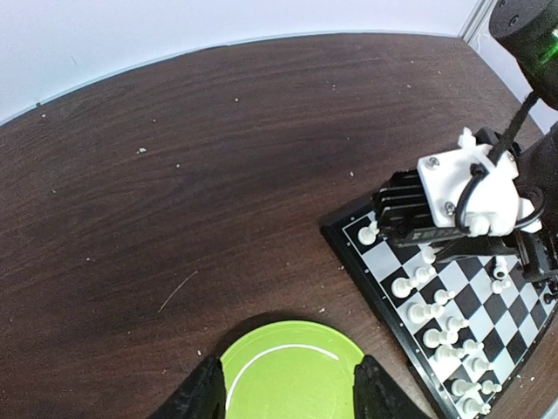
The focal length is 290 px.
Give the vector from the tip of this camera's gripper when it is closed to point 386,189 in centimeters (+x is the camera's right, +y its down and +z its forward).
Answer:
(4.8, -6.7, 4.6)

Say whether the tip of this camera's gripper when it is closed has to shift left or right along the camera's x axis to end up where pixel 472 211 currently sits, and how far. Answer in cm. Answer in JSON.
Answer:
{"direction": "right", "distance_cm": 8.4}

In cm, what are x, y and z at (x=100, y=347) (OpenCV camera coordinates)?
(-18.1, 12.6, 22.8)

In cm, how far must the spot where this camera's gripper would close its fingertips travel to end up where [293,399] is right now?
17.3

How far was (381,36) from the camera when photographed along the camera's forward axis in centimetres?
48.8

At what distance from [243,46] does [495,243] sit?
1.466 ft

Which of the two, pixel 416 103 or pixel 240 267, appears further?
pixel 416 103

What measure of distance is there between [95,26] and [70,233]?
12.04 inches

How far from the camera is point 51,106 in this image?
1.110ft

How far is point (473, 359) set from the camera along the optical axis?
24.4 centimetres

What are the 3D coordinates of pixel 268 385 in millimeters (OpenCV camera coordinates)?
(-16, 148, 230)

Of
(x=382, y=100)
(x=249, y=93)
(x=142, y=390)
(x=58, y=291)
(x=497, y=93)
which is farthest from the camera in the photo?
(x=497, y=93)

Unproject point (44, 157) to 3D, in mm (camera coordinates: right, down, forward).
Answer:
(-332, -82, 302)

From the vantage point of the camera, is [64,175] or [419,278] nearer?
[419,278]

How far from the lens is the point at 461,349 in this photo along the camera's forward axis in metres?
0.247

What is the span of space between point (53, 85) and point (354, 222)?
1.673ft

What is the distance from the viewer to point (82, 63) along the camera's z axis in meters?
0.347

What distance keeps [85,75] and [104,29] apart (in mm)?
90

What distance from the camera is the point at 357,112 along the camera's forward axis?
0.381 m

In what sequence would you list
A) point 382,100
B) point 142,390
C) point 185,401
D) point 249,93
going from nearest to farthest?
point 185,401, point 142,390, point 249,93, point 382,100

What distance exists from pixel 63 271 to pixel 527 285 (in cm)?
55.5

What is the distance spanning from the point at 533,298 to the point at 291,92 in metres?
0.431

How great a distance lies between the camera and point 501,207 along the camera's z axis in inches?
4.53

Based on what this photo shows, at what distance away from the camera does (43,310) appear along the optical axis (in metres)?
0.230

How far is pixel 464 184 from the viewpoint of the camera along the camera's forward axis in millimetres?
125

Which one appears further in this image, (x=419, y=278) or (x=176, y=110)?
(x=176, y=110)

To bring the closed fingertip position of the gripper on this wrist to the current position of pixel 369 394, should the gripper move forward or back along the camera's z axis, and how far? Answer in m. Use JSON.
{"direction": "back", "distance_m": 0.020}
